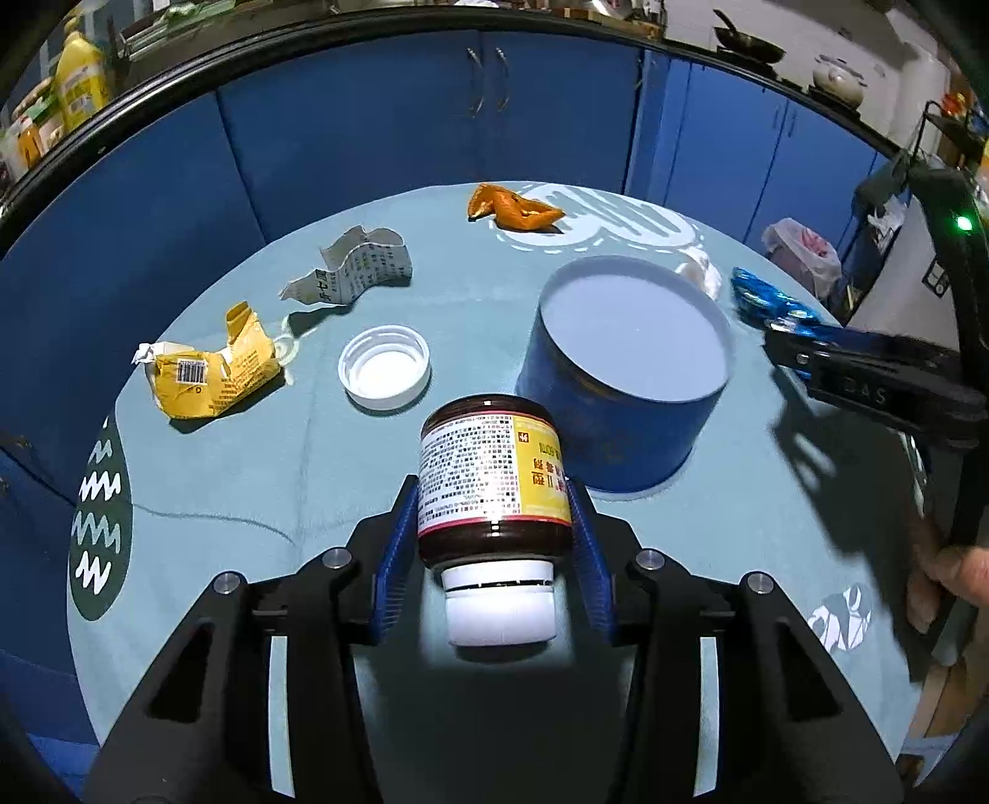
> in this photo, which way does the light blue cloth @ (x=788, y=487) have to slide to end up at the brown bottle: right or left?
left
> The brown bottle is where the light blue cloth @ (x=788, y=487) needs to go. Does it have to move closer to the camera or farther from the camera?
closer
> if the fingers only open to 60 mm, is the brown bottle too wide for them? Write 1 for yes and 0 for no.
0
